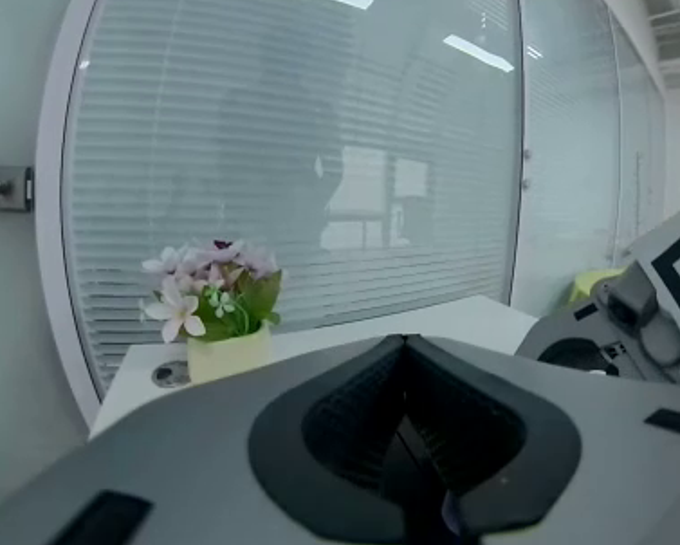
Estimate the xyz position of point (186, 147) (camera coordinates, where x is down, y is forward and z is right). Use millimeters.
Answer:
(-196, 418, -270)

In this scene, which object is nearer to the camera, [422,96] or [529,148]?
[422,96]

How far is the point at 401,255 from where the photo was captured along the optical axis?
612 millimetres

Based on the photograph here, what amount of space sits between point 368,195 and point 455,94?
35.0 centimetres

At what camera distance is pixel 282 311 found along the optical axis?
0.555 metres

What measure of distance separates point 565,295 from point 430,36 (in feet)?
3.718

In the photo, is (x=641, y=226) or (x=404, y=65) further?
(x=641, y=226)

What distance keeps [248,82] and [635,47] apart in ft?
8.803

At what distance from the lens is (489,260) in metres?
0.717

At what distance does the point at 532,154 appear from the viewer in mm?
659

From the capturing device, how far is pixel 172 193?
0.436 meters

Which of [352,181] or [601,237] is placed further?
[601,237]

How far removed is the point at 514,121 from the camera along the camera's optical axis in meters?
0.608

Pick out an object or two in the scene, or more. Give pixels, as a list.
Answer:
- glass wall (365,100)

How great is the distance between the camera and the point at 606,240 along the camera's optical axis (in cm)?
101.2

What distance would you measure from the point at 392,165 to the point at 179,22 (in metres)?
0.499

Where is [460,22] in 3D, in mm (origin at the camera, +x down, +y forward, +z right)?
(-643, 464, 289)

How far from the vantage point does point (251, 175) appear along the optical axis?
46.7 centimetres
